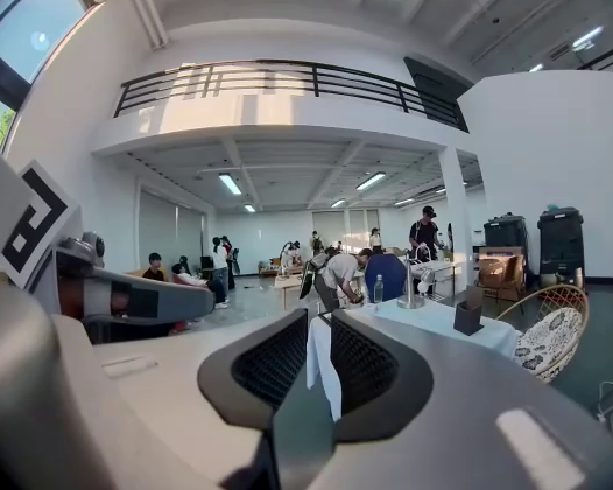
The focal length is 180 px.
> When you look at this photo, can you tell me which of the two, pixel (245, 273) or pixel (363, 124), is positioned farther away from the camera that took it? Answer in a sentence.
Pixel (245, 273) sits farther back.
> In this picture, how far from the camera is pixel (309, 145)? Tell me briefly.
Around 2.50 m.
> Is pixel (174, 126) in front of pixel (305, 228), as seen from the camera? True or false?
true
